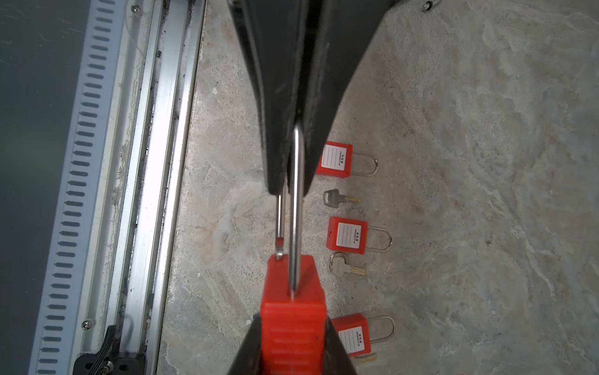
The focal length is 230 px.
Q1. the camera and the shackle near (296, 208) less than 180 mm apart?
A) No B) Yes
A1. B) Yes

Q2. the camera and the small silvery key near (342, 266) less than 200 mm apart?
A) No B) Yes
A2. A) No

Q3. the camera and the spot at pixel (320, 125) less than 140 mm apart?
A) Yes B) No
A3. A) Yes

